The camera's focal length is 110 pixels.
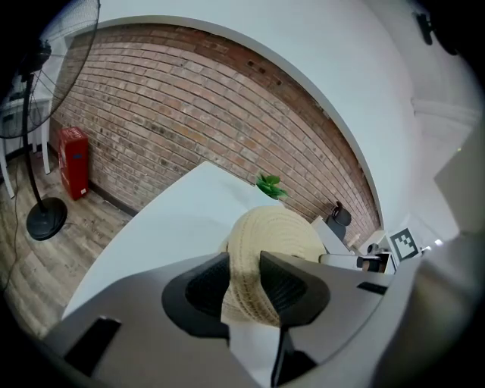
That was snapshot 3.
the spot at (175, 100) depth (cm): 47.6
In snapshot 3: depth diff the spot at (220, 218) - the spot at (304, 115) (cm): -25.6
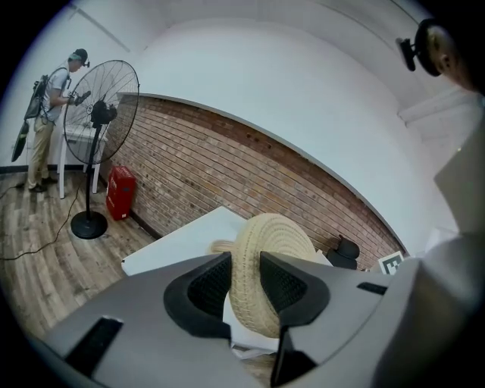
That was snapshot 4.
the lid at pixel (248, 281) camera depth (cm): 9.5
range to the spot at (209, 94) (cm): 74.4
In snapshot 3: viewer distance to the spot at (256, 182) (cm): 41.8
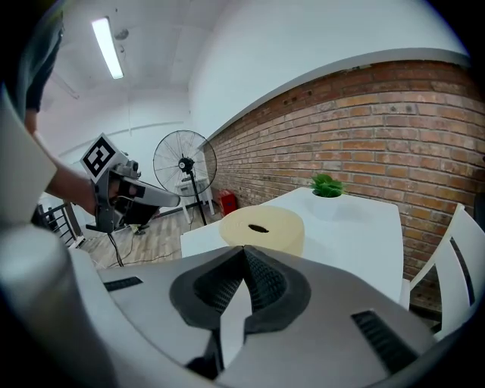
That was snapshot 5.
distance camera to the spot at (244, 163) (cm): 134.0
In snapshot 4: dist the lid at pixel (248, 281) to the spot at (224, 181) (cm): 88.2
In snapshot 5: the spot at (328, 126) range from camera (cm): 51.3
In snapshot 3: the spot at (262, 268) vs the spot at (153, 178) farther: spot at (153, 178)
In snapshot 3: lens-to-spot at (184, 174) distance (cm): 68.6
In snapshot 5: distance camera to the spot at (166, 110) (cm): 204.6
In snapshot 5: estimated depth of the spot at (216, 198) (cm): 260.5
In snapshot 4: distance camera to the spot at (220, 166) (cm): 93.1
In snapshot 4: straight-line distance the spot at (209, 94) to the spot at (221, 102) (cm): 15.3
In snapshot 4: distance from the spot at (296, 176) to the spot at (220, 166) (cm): 63.7
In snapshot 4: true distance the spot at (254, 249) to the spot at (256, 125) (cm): 85.3
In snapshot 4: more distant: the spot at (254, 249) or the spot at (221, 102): spot at (221, 102)
